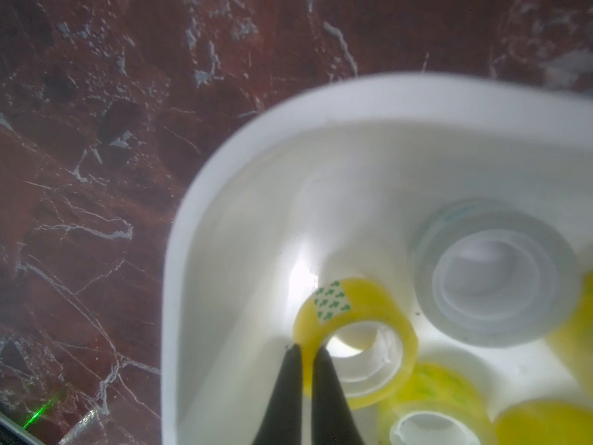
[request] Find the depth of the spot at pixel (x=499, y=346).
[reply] 0.087 metres
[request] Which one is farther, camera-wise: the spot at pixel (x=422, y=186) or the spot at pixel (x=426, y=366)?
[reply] the spot at pixel (x=426, y=366)
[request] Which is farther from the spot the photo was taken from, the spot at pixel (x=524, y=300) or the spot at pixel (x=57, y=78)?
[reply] the spot at pixel (x=57, y=78)
